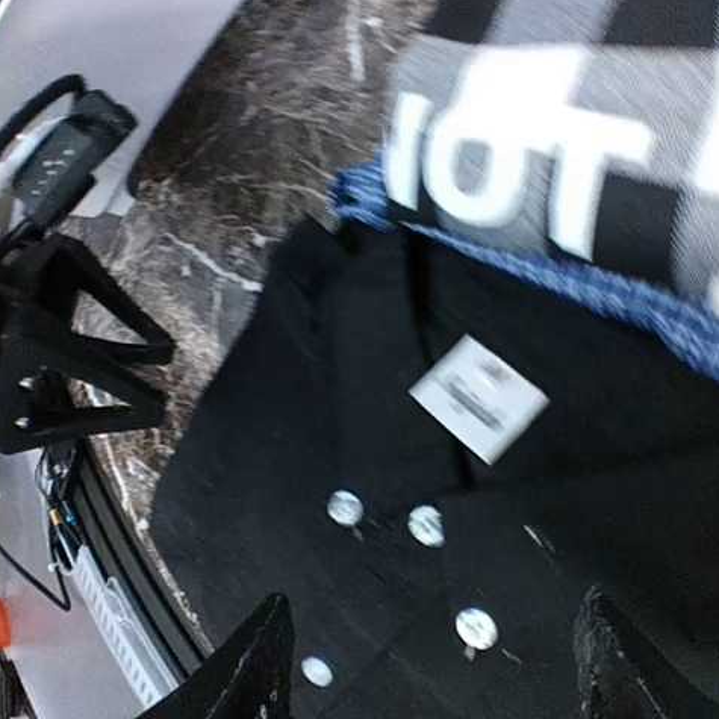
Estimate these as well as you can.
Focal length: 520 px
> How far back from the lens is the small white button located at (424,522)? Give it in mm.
Approximately 157 millimetres
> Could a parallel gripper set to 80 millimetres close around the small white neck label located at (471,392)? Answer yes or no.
Yes
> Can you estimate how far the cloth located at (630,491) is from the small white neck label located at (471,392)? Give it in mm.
Approximately 56 millimetres
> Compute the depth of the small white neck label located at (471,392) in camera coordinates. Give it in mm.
Approximately 157 millimetres
